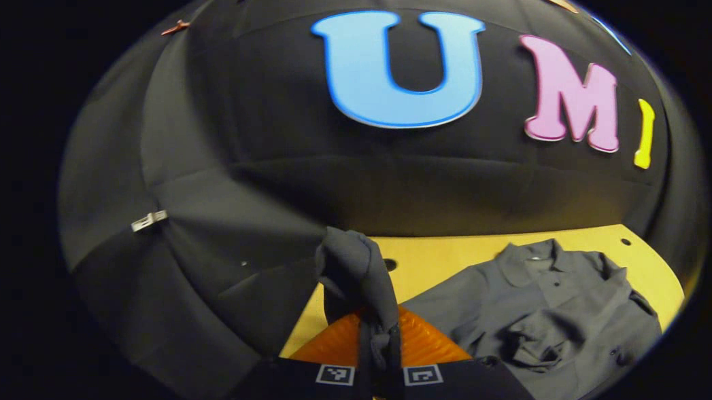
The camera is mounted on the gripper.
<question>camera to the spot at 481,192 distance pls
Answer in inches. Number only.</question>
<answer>17</answer>
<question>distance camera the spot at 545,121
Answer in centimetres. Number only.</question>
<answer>30</answer>
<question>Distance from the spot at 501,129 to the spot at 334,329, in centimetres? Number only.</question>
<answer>47</answer>
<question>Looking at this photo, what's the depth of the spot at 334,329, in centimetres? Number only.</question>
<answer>10</answer>
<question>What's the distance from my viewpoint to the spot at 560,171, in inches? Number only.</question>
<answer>14</answer>
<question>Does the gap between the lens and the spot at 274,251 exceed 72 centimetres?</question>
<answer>no</answer>
